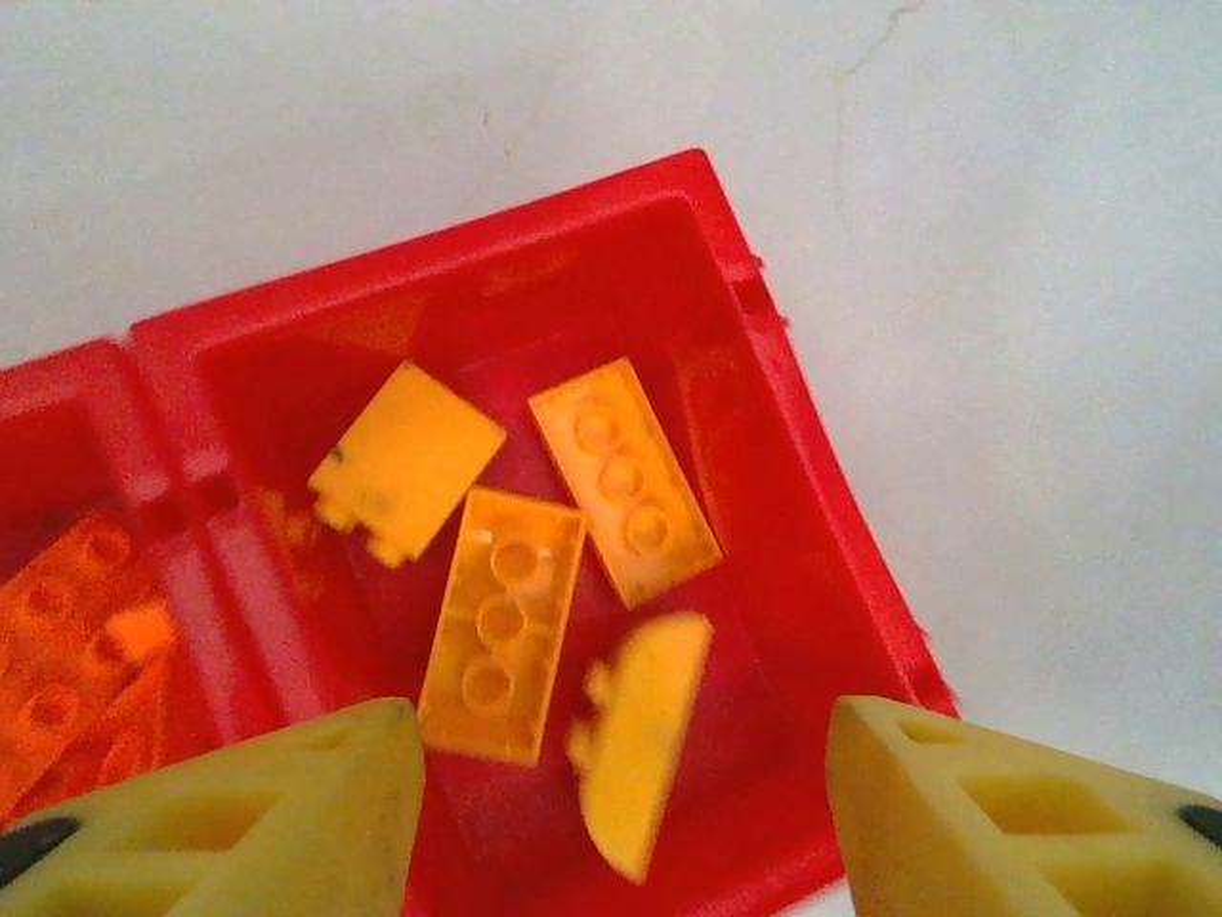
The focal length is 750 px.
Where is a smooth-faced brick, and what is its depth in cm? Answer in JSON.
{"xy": [405, 459], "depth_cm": 18.3}
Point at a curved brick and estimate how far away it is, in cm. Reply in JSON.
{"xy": [640, 736], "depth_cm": 18.4}
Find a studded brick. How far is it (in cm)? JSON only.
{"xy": [501, 621], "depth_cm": 19.1}
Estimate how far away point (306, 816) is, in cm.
6.4
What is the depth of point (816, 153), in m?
0.255
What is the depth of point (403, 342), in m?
0.173
